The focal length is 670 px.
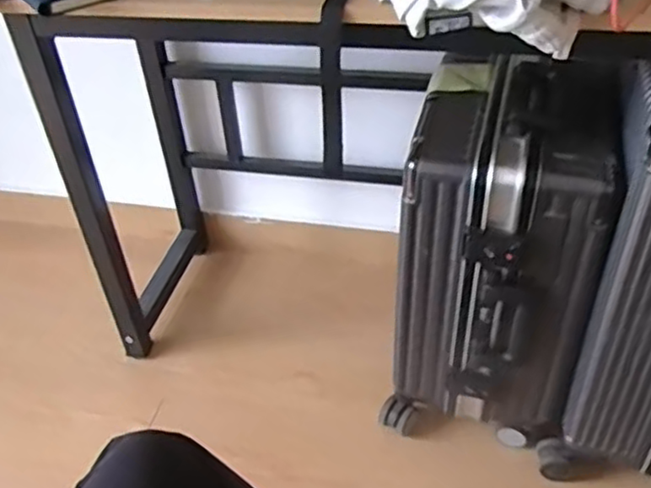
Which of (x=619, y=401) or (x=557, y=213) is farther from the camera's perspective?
(x=619, y=401)

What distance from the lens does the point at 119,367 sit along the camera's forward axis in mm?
1248

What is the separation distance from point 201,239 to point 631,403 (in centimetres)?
90.1

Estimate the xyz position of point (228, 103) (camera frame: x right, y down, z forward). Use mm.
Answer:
(-183, -262, 1242)

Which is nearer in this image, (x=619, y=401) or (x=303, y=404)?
(x=619, y=401)

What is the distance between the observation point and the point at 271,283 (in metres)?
1.483

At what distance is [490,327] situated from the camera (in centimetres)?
94.4

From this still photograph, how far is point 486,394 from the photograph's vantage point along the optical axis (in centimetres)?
102.0

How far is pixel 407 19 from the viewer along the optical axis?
2.256 feet

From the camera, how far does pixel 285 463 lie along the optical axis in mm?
1109

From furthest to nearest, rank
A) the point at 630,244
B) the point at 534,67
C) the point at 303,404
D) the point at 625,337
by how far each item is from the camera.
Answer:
1. the point at 303,404
2. the point at 534,67
3. the point at 625,337
4. the point at 630,244

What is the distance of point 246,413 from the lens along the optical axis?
1.174 metres

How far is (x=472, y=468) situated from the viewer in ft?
3.581

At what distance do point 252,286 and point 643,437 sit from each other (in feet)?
2.668

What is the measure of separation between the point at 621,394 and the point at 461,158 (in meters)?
0.402

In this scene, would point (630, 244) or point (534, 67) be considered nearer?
point (630, 244)

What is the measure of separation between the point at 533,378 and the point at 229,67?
725mm

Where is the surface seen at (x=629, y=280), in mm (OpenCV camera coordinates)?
(356, 42, 810)

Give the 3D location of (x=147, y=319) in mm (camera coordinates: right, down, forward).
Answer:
(-340, 144, 1271)

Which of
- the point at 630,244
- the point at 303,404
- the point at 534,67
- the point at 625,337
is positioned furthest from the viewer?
the point at 303,404

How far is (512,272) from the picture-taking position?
2.871ft

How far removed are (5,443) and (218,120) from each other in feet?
2.248

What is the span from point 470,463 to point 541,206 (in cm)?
48.9
